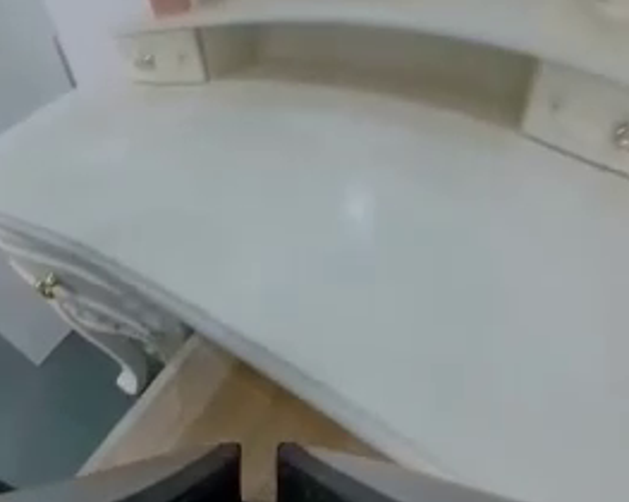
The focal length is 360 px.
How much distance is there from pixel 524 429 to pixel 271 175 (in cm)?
24.0

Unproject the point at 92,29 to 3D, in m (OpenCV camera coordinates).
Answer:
(-0.481, -0.509, 0.655)

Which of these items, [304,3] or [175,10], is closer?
[304,3]

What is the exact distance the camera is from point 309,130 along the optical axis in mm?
337

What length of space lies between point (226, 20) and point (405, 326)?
0.380 m

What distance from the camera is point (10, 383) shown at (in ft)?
2.836

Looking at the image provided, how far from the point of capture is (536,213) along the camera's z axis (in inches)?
9.54

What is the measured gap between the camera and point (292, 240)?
9.27 inches

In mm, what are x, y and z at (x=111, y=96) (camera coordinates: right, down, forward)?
(-294, -235, 466)

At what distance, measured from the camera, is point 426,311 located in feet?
0.629

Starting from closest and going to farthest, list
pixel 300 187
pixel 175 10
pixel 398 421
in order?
pixel 398 421 < pixel 300 187 < pixel 175 10

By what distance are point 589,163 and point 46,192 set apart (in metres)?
0.509

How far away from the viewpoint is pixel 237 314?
19.5 centimetres

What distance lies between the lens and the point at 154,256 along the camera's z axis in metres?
0.230

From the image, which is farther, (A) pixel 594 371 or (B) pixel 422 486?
(A) pixel 594 371

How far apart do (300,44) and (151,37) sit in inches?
7.89

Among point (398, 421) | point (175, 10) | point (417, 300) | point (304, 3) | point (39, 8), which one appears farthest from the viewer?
point (39, 8)

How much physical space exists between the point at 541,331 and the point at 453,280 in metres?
0.056

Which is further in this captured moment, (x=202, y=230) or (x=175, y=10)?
(x=175, y=10)

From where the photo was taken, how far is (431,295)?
200mm

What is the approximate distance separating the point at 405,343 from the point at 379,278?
4.4cm

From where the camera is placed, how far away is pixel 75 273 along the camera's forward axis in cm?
30.9

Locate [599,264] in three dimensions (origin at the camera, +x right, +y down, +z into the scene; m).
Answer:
(0.185, 0.006, 0.208)
